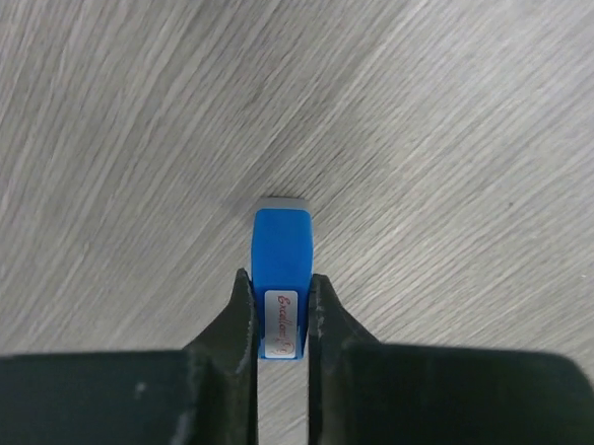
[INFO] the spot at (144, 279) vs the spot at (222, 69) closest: the spot at (222, 69)
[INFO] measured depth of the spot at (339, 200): 6.2 inches
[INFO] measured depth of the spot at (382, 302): 7.2 inches
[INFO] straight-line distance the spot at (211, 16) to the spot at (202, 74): 0.7 inches
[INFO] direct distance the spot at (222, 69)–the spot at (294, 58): 1.0 inches
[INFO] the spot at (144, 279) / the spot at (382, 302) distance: 4.4 inches
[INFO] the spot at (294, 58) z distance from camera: 5.3 inches
